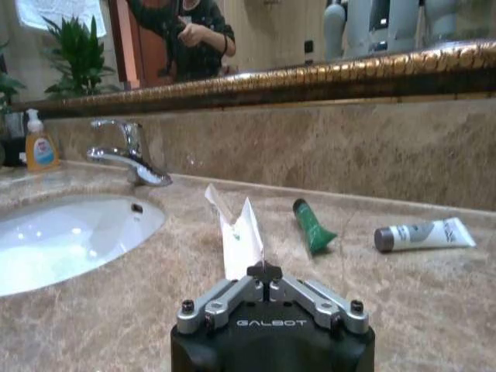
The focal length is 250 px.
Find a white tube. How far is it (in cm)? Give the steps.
Location: (421, 235)
Opposite edges: (374, 237), (468, 232)
Apparent size = √((468 − 374)² + (237 − 232)²) = 94 px
Real size ≈ 11.7 cm
Distance = focal length × real size / apparent size = 250 × 11.7 / 94 = 31.1 cm
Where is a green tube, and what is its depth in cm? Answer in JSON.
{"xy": [312, 225], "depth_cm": 33.1}
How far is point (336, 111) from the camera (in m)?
0.45
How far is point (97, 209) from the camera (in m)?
0.61
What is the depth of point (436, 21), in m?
1.04
